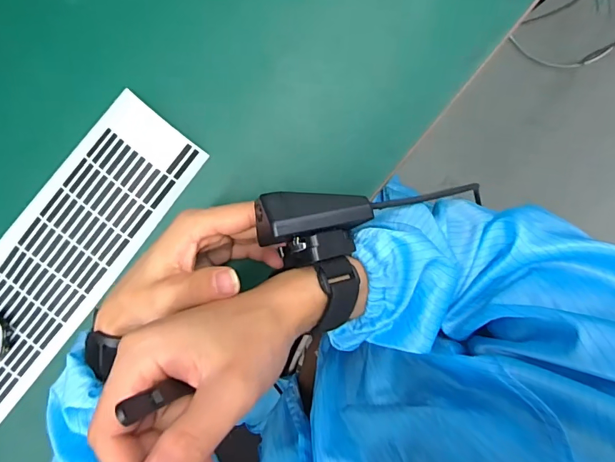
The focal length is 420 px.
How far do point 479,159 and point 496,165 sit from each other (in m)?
0.052

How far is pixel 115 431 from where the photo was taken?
0.182 m

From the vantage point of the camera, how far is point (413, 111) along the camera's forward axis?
0.349m

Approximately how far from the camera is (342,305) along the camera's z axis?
254 millimetres

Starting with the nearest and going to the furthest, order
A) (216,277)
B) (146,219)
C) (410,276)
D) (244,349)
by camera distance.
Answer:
(244,349)
(216,277)
(410,276)
(146,219)

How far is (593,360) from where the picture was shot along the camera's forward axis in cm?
21.8

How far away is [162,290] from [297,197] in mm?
98

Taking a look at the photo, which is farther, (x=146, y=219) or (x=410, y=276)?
(x=146, y=219)

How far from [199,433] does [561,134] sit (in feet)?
4.091

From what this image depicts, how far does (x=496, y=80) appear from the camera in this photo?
3.561ft

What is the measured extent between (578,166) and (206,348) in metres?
1.251

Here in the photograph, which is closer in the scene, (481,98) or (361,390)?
(361,390)

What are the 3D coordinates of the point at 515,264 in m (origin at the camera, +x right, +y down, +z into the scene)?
(0.138, 0.022, 0.279)

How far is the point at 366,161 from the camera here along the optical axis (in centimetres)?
35.4

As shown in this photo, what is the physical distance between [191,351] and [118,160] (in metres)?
0.211

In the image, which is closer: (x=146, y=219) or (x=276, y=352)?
(x=276, y=352)

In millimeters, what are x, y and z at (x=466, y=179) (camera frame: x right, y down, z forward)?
(429, -141, 1134)

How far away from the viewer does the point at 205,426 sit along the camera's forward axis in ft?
0.576

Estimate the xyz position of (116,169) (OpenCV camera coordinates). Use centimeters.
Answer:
(-15.6, -5.0, 34.2)

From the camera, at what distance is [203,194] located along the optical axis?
36.0 centimetres

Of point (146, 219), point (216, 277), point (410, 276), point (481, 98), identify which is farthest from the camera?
point (481, 98)

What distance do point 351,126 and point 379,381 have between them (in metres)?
0.221

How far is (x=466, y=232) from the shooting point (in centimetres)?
29.9
